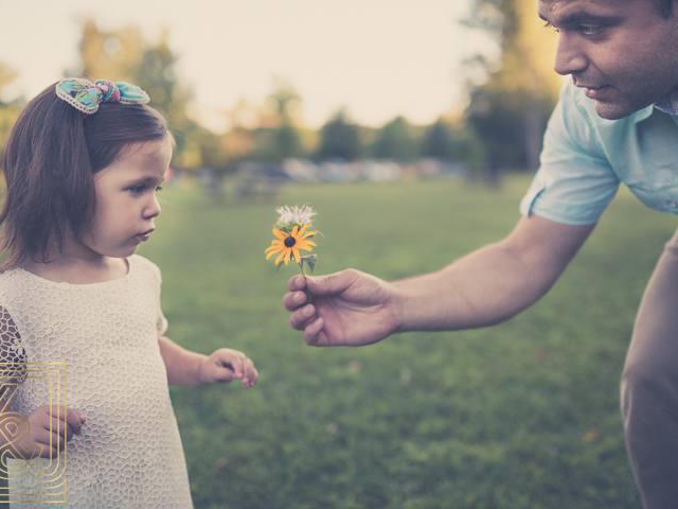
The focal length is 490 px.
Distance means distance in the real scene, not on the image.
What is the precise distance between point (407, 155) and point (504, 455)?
232 ft

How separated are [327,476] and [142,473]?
1.29m

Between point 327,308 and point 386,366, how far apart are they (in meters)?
2.34

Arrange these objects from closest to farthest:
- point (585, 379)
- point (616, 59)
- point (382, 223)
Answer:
point (616, 59), point (585, 379), point (382, 223)

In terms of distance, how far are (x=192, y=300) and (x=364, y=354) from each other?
8.21ft

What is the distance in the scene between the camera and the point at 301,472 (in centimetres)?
266

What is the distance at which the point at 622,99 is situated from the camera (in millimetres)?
1520

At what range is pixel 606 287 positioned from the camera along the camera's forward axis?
19.0ft

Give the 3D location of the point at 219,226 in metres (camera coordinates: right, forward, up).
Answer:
(-3.08, 12.73, 0.73)

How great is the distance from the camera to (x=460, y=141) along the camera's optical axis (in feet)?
124

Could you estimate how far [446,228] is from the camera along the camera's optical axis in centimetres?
1097

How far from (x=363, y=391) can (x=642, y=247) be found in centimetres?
652

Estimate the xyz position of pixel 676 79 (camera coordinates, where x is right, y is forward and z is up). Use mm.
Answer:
(1019, 1483, 529)

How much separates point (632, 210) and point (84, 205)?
14953 mm

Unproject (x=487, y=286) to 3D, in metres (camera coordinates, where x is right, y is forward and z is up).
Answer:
(0.62, 2.04, -0.13)

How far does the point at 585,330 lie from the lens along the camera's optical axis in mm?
4518

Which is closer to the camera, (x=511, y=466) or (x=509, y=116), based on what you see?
(x=511, y=466)

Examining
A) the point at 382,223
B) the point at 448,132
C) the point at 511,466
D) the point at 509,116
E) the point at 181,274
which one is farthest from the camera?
the point at 448,132

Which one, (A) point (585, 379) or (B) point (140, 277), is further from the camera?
(A) point (585, 379)

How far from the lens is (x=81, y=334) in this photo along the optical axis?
153cm

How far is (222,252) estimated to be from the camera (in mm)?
8794

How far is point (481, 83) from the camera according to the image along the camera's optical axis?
35.9 metres

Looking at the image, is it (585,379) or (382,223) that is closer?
(585,379)
